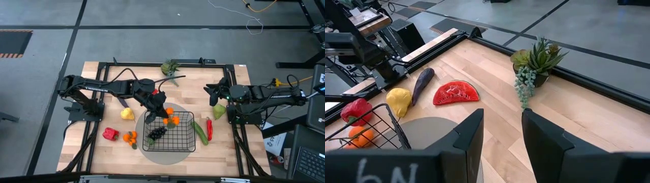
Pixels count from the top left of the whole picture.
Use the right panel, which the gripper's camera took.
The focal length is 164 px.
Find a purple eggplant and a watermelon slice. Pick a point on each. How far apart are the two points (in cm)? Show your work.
Purple eggplant: pixel (422, 80), depth ~ 59.9 cm
Watermelon slice: pixel (456, 93), depth ~ 49.4 cm
Gap in the image plane ~ 15.2 cm
Depth gap = 59.9 - 49.4 = 10.5 cm
Distance = sqrt(gap in the image plane**2 + depth gap**2) = sqrt(15.2**2 + 10.5**2) = 18.5 cm
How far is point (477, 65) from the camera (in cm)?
61.3
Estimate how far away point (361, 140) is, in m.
0.46
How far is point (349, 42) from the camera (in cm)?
23.2
